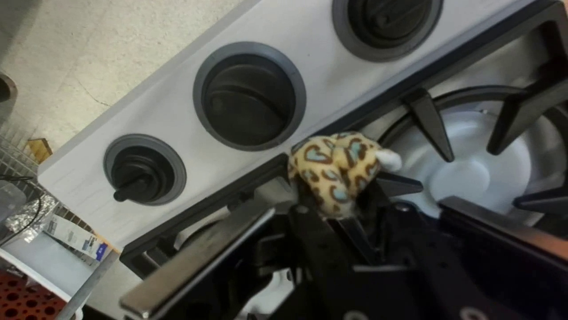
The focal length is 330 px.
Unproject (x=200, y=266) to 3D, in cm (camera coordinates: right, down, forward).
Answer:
(-2.4, 3.0, 9.4)

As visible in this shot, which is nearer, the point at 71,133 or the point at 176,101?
the point at 176,101

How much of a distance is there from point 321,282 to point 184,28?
31.43 inches

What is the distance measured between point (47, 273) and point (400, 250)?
3.239 feet

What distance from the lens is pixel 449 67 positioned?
0.164m

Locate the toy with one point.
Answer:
[332,165]

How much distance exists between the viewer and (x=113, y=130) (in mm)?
222

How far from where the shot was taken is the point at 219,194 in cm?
22.1

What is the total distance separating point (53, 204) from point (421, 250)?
1.044m

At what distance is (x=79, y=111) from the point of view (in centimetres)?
89.6

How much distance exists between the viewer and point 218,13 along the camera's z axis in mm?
738

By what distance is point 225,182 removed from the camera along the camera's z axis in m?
0.229

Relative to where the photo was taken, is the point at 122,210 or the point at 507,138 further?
the point at 122,210

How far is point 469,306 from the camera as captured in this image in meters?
0.071

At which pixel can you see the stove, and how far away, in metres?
(186, 124), 0.214 metres

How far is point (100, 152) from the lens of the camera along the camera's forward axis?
0.232 m

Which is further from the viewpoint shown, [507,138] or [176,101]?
[176,101]

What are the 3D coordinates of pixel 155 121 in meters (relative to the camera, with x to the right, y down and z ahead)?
(-0.084, -0.026, 0.215)

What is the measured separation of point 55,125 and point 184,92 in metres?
0.932

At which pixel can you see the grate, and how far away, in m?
(430, 127), 0.174 m
